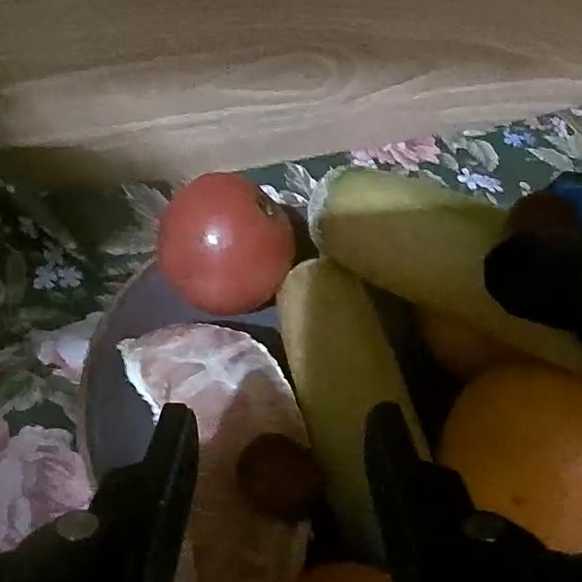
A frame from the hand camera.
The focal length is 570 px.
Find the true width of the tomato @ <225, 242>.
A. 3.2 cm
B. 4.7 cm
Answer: B.
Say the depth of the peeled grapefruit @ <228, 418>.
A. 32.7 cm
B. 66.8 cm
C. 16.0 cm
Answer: C.
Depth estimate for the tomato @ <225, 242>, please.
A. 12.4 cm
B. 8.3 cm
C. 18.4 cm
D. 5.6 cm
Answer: C.
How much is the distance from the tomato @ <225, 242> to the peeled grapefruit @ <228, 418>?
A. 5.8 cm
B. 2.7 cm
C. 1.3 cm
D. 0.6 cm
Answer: A.
